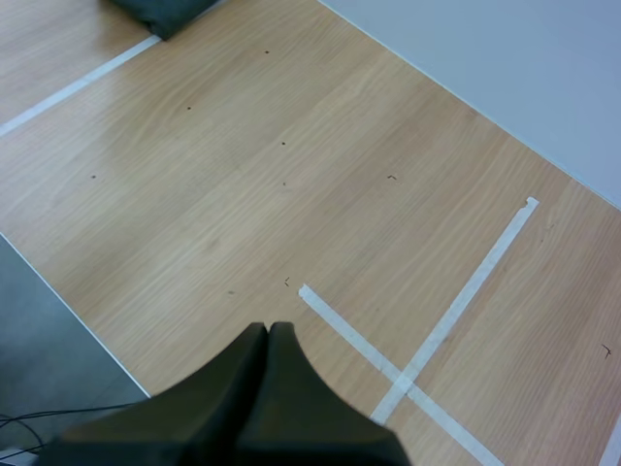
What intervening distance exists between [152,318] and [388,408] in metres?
0.21

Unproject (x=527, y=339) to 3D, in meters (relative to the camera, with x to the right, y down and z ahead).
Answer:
(0.194, 0.094, 0.341)

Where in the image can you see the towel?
[166,9]

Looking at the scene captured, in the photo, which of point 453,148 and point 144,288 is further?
point 453,148

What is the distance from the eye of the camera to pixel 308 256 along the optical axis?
351mm

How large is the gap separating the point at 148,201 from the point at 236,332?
5.96 inches

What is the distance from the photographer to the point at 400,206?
1.250ft

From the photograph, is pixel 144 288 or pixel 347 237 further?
pixel 347 237

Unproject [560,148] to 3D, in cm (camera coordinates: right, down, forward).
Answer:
(27.1, -9.7, 41.0)

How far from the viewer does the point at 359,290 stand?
0.34 meters

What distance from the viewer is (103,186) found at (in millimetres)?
357

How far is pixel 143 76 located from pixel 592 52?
0.46 metres

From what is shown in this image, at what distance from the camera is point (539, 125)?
0.41 m

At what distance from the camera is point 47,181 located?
0.35 meters

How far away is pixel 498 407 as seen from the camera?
315mm

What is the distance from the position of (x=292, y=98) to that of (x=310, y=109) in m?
0.02

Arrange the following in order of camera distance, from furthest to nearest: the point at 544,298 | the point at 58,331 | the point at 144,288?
1. the point at 58,331
2. the point at 544,298
3. the point at 144,288

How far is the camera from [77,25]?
0.43 m
